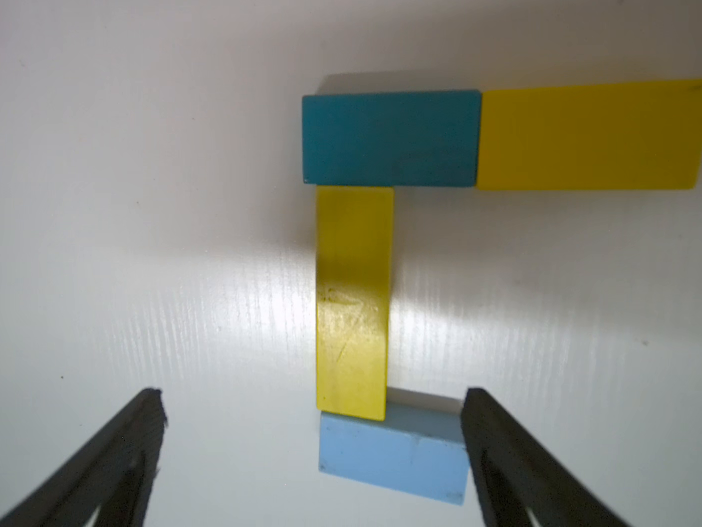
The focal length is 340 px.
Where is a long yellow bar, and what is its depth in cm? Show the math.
Pixel: (352, 301)
Edges: (349, 415), (355, 187)
Size in pixels = sqrt((355 - 349)^2 + (415 - 187)^2) = 228 px
Physical size ≈ 8.9 cm
Distance from the camera = focal length * physical size / size in pixels = 340 * 8.9 / 228 = 13.3 cm
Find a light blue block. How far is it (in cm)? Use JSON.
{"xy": [393, 452], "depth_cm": 14.0}
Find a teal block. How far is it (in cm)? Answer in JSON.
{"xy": [390, 140], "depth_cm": 11.8}
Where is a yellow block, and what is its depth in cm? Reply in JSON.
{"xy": [593, 135], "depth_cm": 10.5}
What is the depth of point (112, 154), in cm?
15.5
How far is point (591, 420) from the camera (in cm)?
13.3
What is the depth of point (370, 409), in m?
0.139
